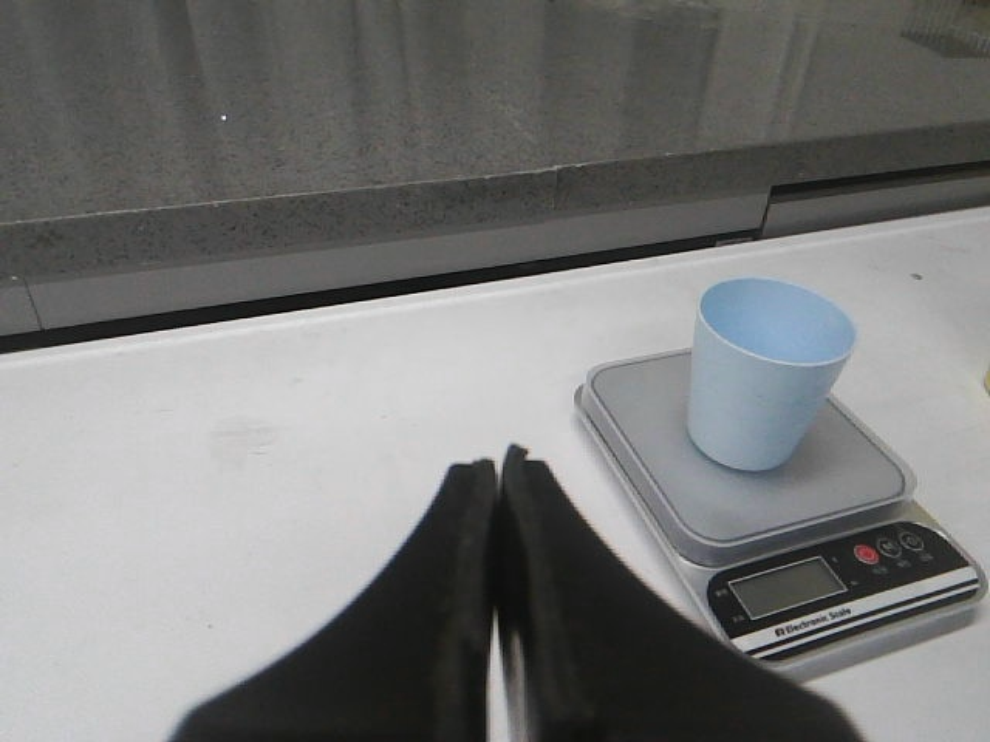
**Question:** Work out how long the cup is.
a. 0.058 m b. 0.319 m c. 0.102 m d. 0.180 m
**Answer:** c

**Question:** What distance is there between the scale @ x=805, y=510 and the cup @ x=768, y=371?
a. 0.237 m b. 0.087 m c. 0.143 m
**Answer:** b

